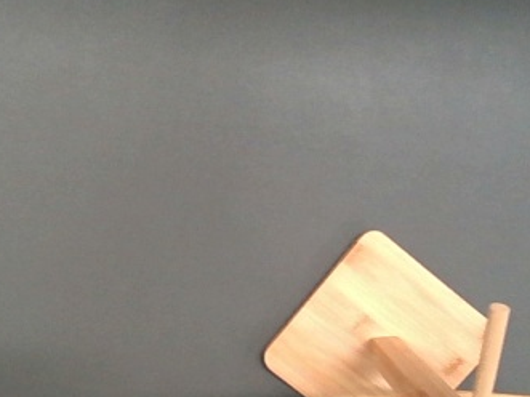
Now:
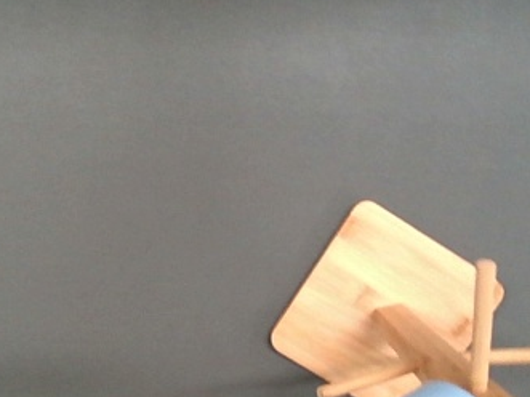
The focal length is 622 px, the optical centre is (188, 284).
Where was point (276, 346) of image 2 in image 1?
[268, 364]
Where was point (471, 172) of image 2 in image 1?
[480, 214]
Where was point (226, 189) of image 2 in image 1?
[237, 202]
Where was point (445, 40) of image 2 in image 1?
[470, 82]
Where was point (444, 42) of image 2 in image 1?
[469, 84]
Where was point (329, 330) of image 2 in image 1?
[322, 354]
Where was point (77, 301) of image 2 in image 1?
[74, 297]
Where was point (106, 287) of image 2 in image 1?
[105, 285]
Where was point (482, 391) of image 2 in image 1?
out of view
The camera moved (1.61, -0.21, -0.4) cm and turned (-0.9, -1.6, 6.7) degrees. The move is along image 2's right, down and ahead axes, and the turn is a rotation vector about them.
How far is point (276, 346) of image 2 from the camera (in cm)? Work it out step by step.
Match in image 1: (268, 364)
Lens distortion: small
Without the rotation = (268, 364) rotated by (0.9, 1.6, -6.7) degrees = (294, 344)
Disparity in x = 294 - 276 = 18 px
Pixels from centre = 294 - 188 = 106 px
Depth = (focal length * move right - pixels from centre * move ahead) / disparity = (622 * 1.61 - 106 * (-0.4)) / 18 = (1001.42 - (-42.4)) / 18 = 1043.82 / 18 = 58.0 cm
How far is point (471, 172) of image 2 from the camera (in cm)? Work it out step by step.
Match in image 1: (480, 214)
Lens distortion: small
Without the rotation = (480, 214) rotated by (0.9, 1.6, -6.7) degrees = (491, 168)
Disparity in x = 491 - 471 = 20 px
Pixels from centre = 491 - 188 = 303 px
Depth = (focal length * move right - pixels from centre * move ahead) / disparity = (622 * 1.61 - 303 * (-0.4)) / 20 = (1001.42 - (-121.2)) / 20 = 1122.62 / 20 = 56.1 cm
